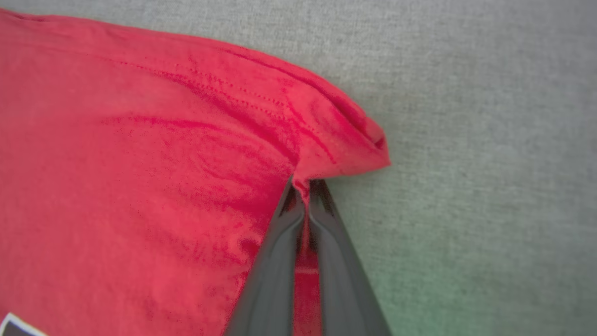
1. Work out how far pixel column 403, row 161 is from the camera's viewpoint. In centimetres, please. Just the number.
9.7
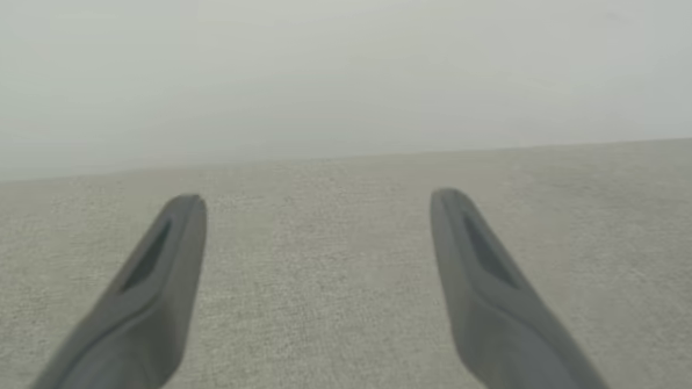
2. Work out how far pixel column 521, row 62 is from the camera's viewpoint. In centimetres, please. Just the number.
64.1
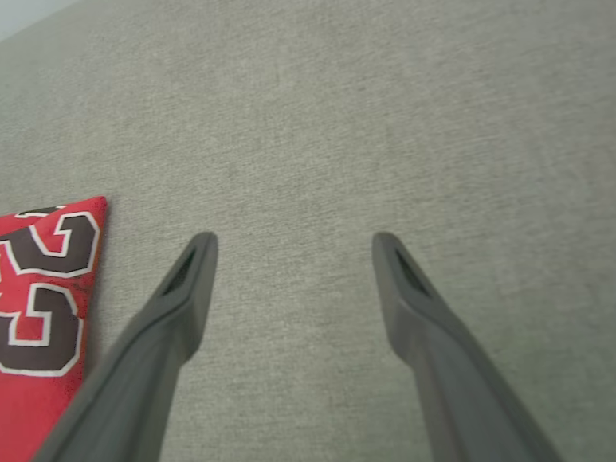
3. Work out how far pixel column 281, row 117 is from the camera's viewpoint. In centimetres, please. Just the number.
20.9
